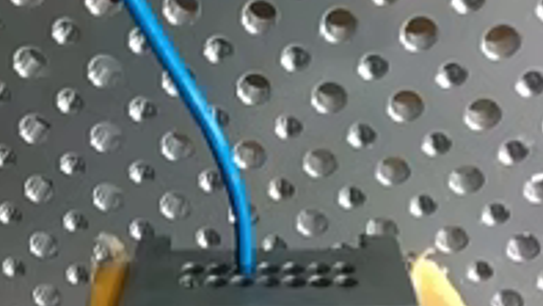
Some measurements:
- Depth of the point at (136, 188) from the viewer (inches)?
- It's 9 in away.
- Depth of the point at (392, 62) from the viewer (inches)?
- It's 8 in away.
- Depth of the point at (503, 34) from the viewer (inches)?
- It's 8 in away.
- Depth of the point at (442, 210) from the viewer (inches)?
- It's 9 in away.
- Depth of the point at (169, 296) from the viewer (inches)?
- It's 5 in away.
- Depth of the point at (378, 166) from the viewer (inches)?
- It's 9 in away.
